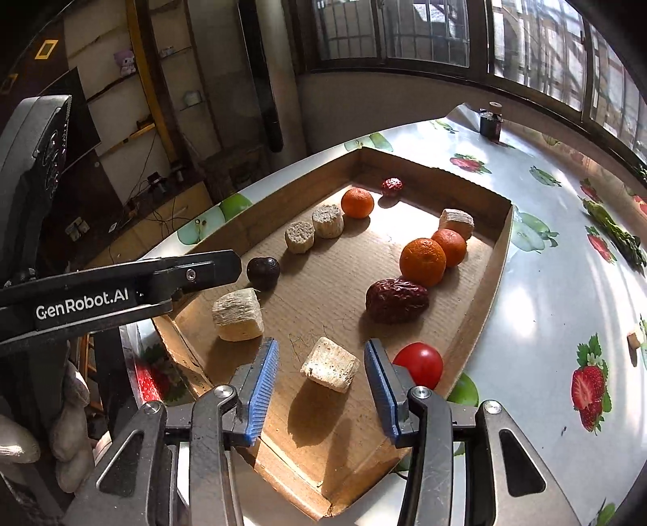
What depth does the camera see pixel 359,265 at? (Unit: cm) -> about 20.2 cm
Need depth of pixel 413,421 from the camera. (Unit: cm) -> about 6.7 cm
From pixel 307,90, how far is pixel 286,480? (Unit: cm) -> about 210.5 cm
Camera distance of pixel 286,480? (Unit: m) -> about 0.086 m
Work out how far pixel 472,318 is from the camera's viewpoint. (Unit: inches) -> about 5.6 in
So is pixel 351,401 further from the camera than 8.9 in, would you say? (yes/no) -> no
